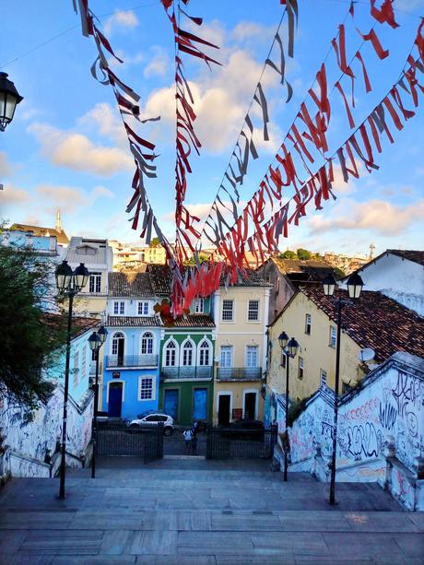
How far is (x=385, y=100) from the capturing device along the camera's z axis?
3387 mm

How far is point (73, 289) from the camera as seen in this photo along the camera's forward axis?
7559 mm

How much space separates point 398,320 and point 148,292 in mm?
14981

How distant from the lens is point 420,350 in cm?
1323

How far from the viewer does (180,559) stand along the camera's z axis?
4879 mm

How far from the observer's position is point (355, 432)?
410 inches

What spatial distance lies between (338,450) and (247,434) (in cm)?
1028

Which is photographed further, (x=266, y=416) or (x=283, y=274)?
(x=283, y=274)

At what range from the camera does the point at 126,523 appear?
18.8 ft

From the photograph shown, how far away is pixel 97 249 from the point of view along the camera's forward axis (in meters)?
25.9

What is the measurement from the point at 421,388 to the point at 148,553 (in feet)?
17.9

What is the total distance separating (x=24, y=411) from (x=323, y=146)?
26.2ft

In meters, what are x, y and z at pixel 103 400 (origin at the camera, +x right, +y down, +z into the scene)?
(-6.37, 6.94, 25.11)

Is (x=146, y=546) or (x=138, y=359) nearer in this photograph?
(x=146, y=546)

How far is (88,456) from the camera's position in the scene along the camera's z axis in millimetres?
15406

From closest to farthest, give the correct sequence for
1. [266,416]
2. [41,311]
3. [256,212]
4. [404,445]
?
[256,212], [41,311], [404,445], [266,416]

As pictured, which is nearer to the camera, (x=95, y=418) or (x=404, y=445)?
(x=404, y=445)

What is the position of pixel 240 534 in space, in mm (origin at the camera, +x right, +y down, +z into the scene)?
(366, 3275, 5559)

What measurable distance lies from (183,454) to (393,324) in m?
11.0

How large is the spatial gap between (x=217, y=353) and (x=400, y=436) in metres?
19.2

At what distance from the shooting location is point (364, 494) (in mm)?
8164

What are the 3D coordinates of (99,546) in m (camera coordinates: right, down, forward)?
(-1.36, 3.18, 5.14)

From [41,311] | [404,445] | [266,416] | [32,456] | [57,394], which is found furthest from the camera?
[266,416]
